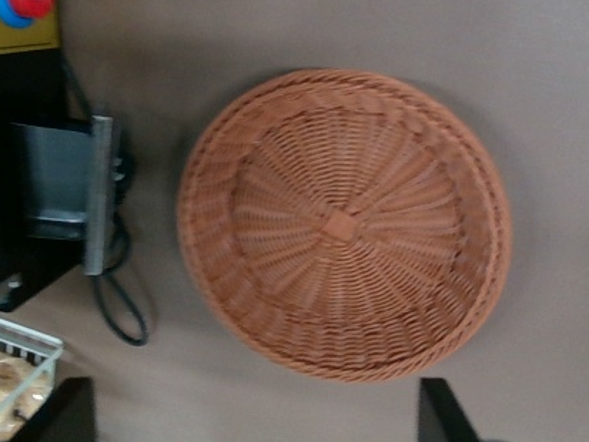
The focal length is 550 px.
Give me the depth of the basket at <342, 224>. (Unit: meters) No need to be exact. That's 0.52 m.
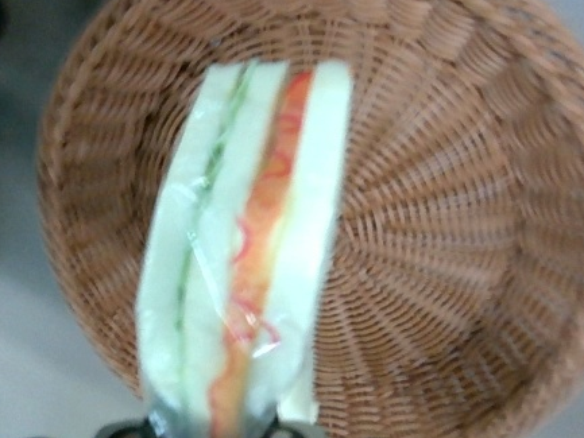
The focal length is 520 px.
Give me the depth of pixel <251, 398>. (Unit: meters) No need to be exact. That's 0.12 m.
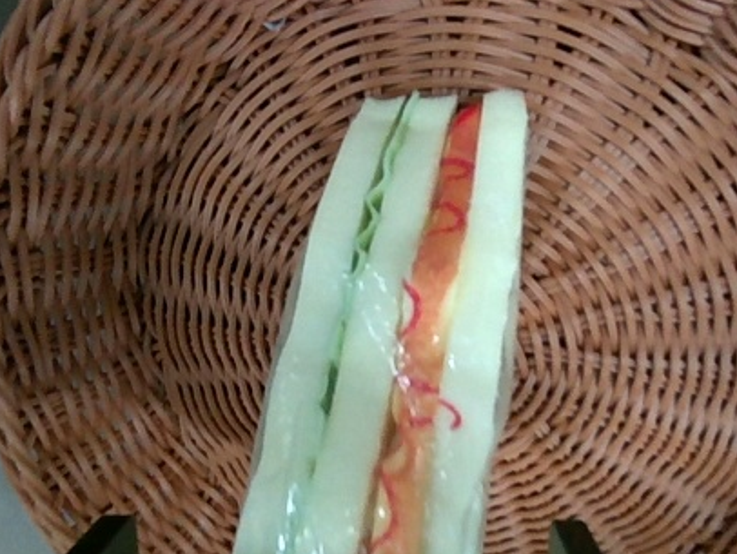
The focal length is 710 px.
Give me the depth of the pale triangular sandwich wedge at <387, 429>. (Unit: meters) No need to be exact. That's 0.15 m.
